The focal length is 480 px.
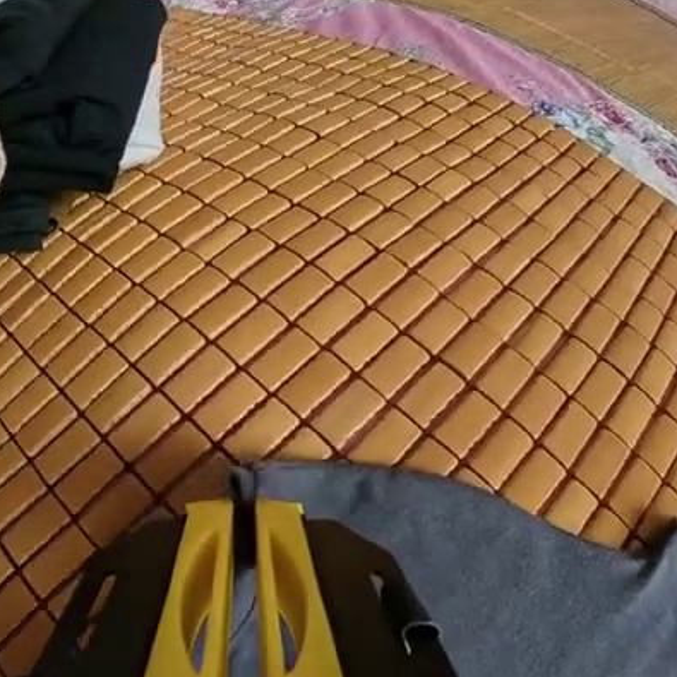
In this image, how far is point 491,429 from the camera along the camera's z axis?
244 millimetres

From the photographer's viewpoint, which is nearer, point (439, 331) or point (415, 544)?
point (415, 544)

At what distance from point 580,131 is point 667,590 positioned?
16.33 inches

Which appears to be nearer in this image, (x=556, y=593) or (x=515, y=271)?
(x=556, y=593)

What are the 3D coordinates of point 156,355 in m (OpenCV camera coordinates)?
(-0.099, 0.006, 0.255)

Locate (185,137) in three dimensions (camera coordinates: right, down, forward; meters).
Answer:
(-0.117, -0.174, 0.386)

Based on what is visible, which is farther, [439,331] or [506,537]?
[439,331]

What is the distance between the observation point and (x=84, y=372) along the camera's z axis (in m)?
0.248

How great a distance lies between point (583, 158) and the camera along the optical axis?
0.410m

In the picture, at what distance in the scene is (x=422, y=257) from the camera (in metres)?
0.310

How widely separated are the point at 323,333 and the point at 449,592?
14.9 centimetres

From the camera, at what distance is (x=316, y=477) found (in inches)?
8.51

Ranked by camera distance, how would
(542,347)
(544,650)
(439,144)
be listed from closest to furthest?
(544,650)
(542,347)
(439,144)

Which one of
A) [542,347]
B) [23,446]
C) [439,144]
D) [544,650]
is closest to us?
[544,650]

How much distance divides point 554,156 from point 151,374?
37.6cm

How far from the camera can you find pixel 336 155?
37.2 cm

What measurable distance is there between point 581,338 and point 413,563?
17.7cm

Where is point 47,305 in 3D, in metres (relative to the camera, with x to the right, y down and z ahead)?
(-0.184, -0.032, 0.279)

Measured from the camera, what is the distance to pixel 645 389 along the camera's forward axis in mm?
268

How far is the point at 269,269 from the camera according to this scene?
0.967ft

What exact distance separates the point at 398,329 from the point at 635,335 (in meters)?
0.159

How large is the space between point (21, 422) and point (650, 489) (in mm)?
354

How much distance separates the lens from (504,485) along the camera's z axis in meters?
0.226
